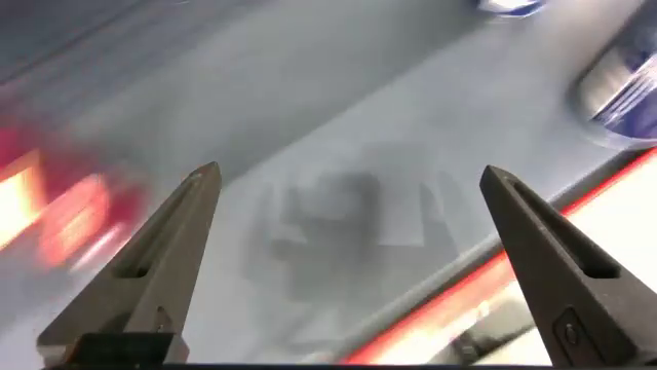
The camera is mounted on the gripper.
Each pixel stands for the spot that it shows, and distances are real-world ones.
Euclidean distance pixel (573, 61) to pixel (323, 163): 20 centimeters
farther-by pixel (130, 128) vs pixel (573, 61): 5 centimeters
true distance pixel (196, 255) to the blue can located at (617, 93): 24 centimeters
